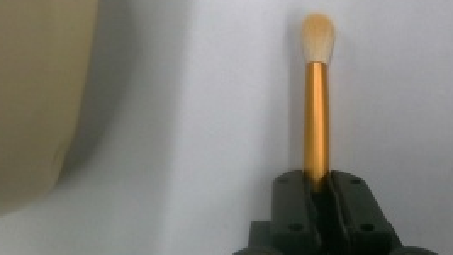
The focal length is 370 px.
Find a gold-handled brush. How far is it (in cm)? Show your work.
Location: (318, 29)
Edges: (318, 14), (318, 191)
Apparent span = 191 - 14 = 177 px
Physical span ~ 4.9 cm
Distance = focal length * physical span / apparent span = 370 * 4.9 / 177 = 10.2 cm
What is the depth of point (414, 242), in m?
0.108
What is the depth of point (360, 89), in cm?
10.4
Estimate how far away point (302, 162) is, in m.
0.103
